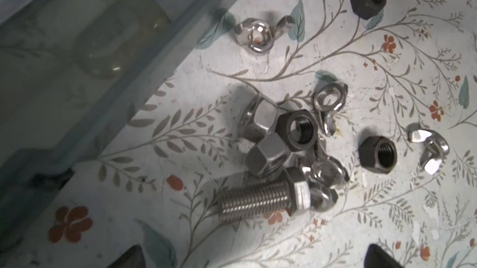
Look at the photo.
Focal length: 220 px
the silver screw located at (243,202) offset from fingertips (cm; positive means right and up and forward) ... [-0.5, 0.3, 2.6]
